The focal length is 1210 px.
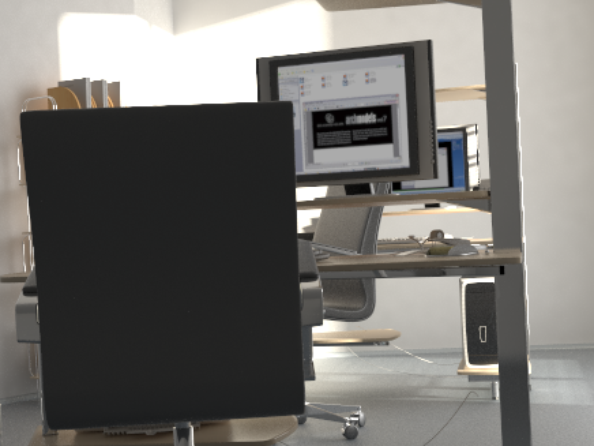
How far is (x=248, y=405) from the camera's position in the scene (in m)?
2.29

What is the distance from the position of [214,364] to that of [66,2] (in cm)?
489

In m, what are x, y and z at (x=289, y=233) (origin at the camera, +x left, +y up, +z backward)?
(0.01, -0.02, -2.25)

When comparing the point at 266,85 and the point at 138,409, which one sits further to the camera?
the point at 266,85

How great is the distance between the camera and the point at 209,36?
7.95 m

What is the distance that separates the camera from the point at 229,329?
227 centimetres

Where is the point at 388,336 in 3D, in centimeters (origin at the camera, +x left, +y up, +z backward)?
(-45, -56, -591)

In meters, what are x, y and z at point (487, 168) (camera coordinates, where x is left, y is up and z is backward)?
(-1.20, 0.34, -7.61)

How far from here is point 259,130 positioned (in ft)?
7.20

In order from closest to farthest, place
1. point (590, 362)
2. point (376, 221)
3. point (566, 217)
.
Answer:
point (376, 221) → point (590, 362) → point (566, 217)

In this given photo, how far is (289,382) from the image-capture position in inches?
89.7

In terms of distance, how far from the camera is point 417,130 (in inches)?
129

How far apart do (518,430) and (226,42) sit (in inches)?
209

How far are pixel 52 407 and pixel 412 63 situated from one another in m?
1.48

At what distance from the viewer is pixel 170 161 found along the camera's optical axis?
7.22 ft

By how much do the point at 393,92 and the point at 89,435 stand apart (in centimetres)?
125

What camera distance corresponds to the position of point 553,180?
753cm

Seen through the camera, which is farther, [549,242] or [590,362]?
[549,242]

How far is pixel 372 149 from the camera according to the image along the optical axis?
3309 mm

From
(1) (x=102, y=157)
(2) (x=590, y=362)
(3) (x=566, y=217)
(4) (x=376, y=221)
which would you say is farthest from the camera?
(3) (x=566, y=217)

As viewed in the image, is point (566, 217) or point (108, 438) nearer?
point (108, 438)

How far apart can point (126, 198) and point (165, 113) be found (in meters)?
0.17

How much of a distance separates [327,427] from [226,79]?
11.5 feet
